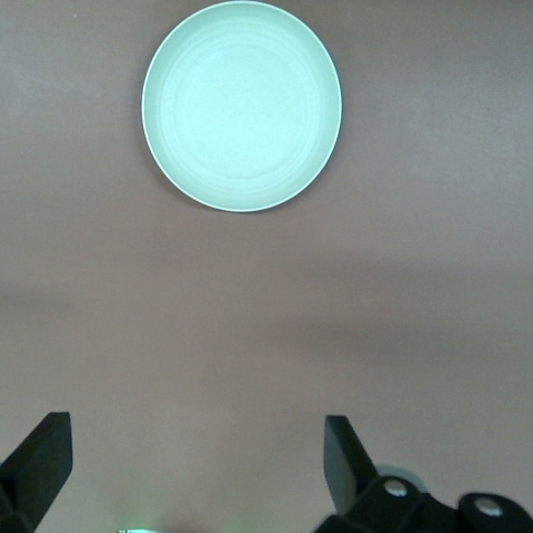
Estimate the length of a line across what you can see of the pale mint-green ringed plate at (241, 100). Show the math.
Physical size: about 22.4 cm
Edge pixels: (142, 106), (341, 106)
Size in the image = 341 - 142 = 199 px
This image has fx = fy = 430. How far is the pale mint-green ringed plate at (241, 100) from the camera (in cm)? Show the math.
Depth = focal length * physical size / size in the image = 430 * 22.4 / 199 = 48.4 cm
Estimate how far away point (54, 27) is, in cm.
47.7
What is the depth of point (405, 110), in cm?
50.5
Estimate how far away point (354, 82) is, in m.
0.496
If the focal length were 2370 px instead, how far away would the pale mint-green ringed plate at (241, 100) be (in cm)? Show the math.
Depth = focal length * physical size / size in the image = 2370 * 22.4 / 199 = 266.8 cm
